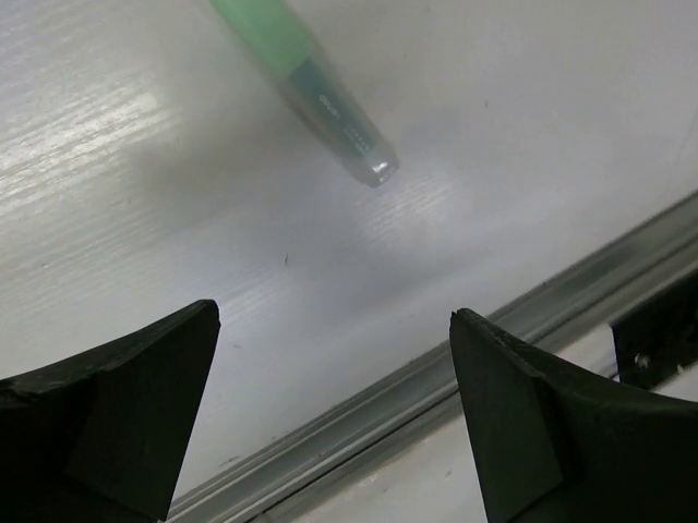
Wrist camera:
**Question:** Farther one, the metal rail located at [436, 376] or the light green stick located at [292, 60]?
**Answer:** the metal rail

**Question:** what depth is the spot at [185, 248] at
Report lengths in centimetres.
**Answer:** 22.0 centimetres

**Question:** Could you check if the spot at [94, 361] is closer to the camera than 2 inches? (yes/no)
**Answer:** no

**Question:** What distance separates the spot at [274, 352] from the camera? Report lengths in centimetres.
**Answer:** 25.7 centimetres

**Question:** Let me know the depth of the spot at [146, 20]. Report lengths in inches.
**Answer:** 7.2 inches

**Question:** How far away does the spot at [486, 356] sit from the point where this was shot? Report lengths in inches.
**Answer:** 4.3 inches

